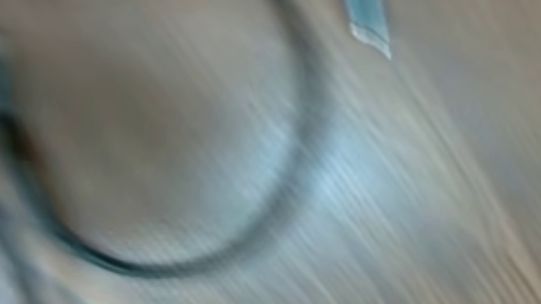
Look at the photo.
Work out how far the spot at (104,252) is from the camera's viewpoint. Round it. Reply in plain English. The depth is 0.25 meters.
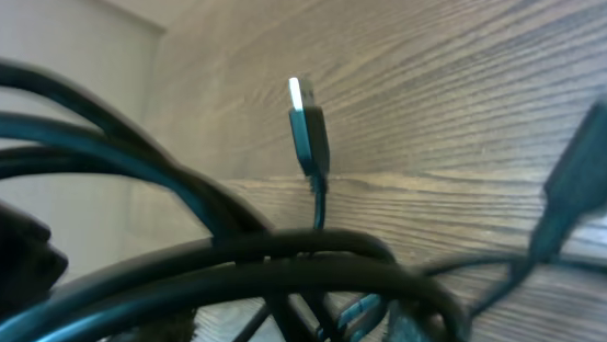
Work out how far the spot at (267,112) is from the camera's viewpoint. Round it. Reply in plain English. The depth is 0.46 meters.
